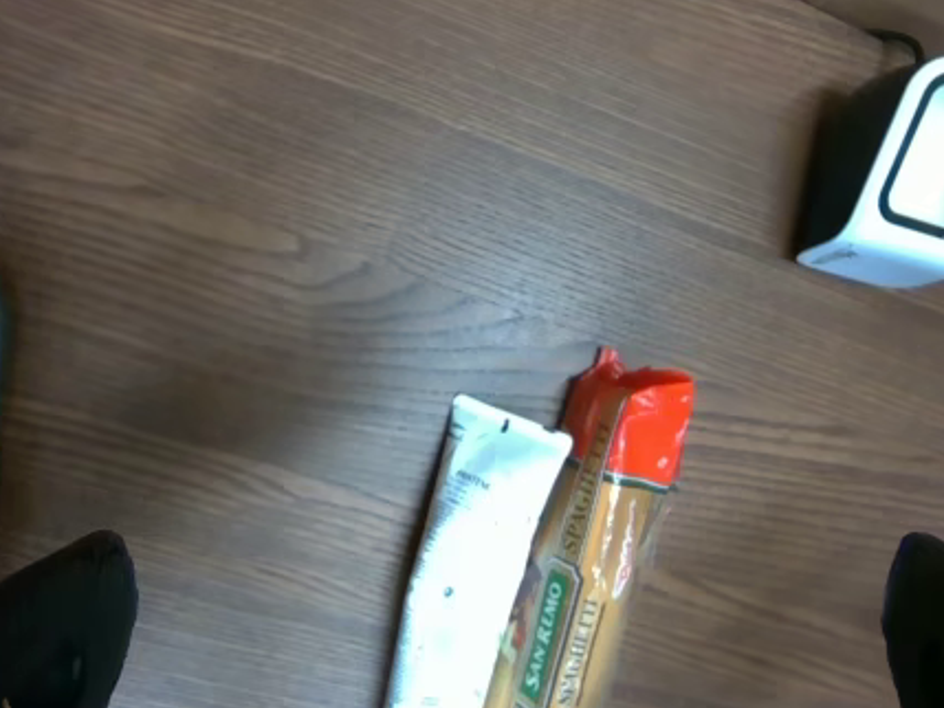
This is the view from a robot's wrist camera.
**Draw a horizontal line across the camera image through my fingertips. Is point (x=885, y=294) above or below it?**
Above

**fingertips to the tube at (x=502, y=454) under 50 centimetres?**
Yep

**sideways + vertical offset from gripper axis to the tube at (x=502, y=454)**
Right 0.2 centimetres, down 15.9 centimetres

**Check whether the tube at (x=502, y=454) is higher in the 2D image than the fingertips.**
Yep

